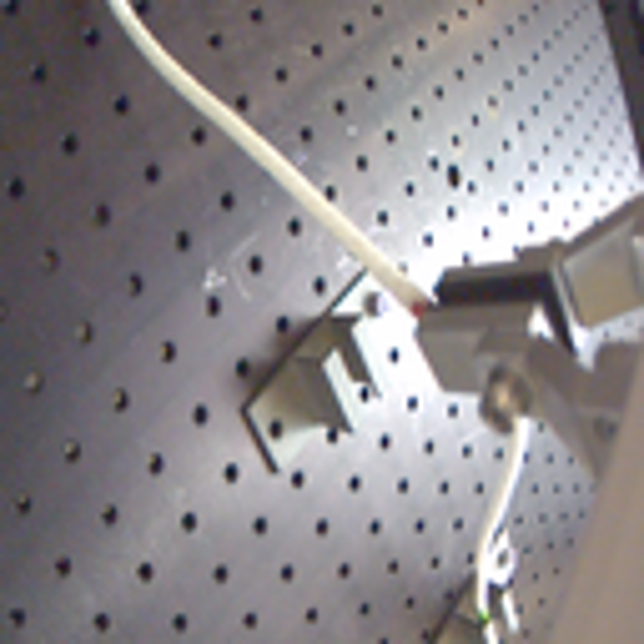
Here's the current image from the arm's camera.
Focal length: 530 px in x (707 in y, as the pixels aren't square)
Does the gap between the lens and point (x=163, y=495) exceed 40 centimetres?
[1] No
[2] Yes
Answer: 1
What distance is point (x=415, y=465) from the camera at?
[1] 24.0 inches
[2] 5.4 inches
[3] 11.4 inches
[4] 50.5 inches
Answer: 3
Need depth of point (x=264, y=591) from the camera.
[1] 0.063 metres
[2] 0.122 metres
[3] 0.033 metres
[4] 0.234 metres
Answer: 4
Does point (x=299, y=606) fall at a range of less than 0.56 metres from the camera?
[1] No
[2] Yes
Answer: 2
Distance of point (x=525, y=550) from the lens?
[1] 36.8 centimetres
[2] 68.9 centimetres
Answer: 1
